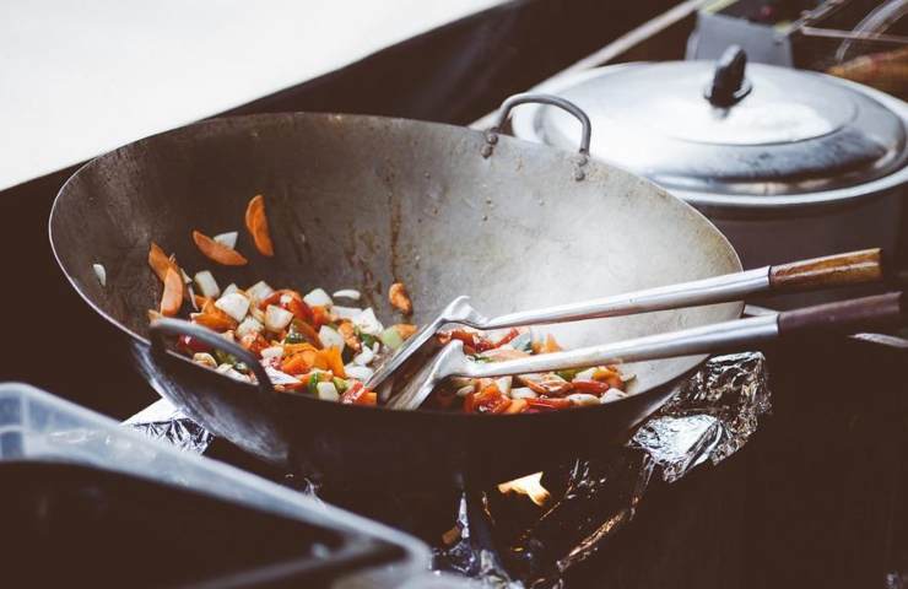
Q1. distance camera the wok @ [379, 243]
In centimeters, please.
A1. 101.4 cm

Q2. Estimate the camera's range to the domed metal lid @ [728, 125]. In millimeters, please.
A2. 1102 mm

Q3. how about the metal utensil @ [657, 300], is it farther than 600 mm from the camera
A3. Yes

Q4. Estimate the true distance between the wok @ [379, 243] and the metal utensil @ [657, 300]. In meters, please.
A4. 0.292 m

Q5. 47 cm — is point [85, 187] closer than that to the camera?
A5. No

